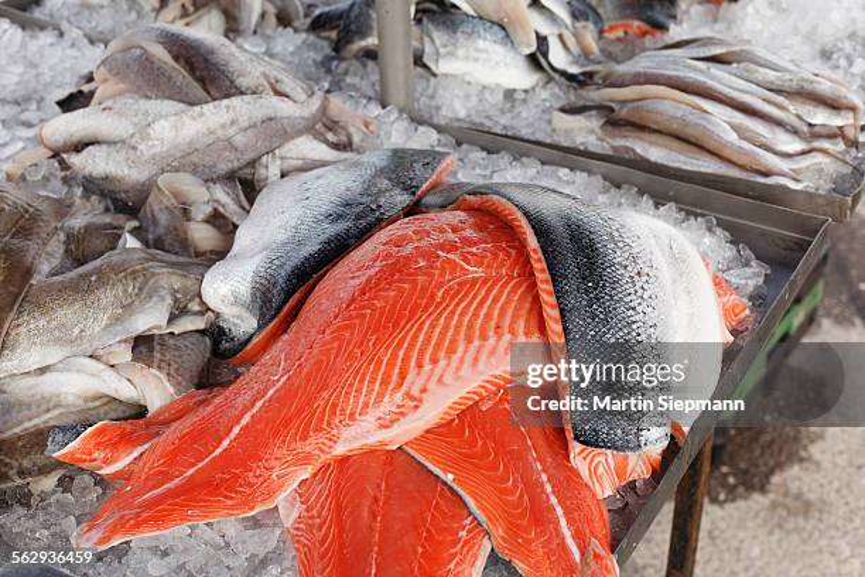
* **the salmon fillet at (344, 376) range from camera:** 1.21m
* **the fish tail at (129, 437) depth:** 1.32m
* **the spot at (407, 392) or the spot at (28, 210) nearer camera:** the spot at (407, 392)
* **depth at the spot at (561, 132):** 1.91m
